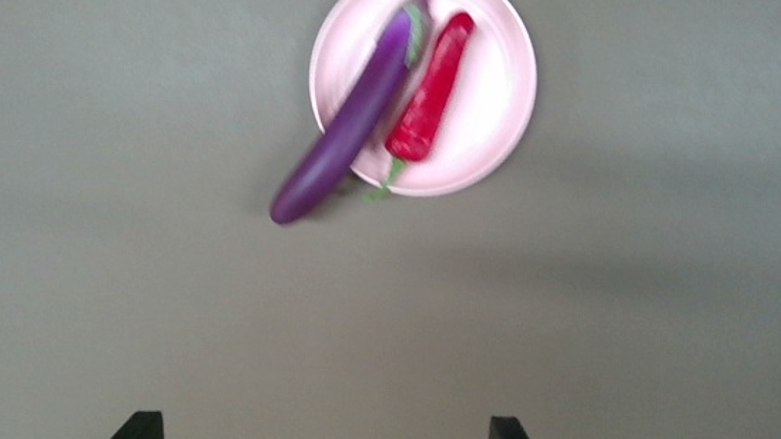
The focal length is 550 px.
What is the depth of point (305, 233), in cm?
56.0
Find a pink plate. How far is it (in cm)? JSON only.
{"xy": [489, 111], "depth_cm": 50.8}
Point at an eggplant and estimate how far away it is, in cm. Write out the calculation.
Pixel: (331, 156)
Endpoints: (287, 222), (428, 3)
Size in the image = √((428 − 287)² + (222 − 3)²) = 260 px
Physical size ≈ 22.9 cm
Distance from the camera = focal length × physical size / size in the image = 550 × 22.9 / 260 = 48.4 cm
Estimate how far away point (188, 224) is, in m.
0.569
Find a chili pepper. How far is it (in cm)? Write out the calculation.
Pixel: (409, 141)
Endpoints: (384, 194), (471, 19)
Size in the image = √((471 − 384)² + (194 − 19)²) = 195 px
Physical size ≈ 16.9 cm
Distance from the camera = focal length × physical size / size in the image = 550 × 16.9 / 195 = 47.7 cm
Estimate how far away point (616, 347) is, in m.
0.557
